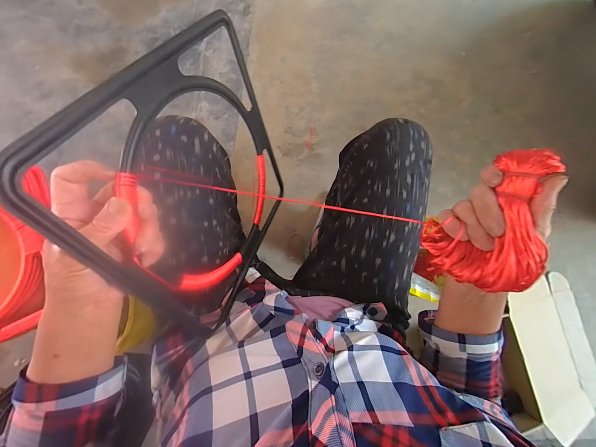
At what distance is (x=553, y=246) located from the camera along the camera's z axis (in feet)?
2.875

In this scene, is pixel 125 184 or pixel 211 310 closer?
pixel 125 184

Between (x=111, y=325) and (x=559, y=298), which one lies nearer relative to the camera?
(x=111, y=325)

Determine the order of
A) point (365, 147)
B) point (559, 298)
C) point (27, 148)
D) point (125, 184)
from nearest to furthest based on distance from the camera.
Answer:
point (27, 148) < point (125, 184) < point (365, 147) < point (559, 298)

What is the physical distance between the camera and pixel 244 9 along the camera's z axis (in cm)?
90.5

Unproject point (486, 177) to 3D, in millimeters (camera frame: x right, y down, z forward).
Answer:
(200, -48, 278)

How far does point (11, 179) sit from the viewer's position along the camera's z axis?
166mm

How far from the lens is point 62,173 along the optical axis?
0.735 feet

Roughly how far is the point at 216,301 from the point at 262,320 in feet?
0.279

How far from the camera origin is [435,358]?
14.26 inches

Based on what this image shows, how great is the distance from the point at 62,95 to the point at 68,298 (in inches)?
39.00

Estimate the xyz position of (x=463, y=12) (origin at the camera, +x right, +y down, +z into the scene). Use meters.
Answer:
(0.645, -0.821, 1.024)

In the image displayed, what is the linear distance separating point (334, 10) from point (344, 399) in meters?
1.190

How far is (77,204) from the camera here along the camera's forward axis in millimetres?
237

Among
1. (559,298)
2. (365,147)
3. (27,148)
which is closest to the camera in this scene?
(27,148)

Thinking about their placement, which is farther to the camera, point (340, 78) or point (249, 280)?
point (340, 78)

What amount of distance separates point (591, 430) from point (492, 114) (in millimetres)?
1080

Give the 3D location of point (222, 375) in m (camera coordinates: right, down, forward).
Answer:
(-0.081, 0.164, 0.282)

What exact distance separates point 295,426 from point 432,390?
148mm

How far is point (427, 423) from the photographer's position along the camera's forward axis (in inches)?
9.21

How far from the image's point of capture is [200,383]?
281mm

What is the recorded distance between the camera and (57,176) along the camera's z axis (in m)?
0.225

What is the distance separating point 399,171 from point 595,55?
1.103 metres
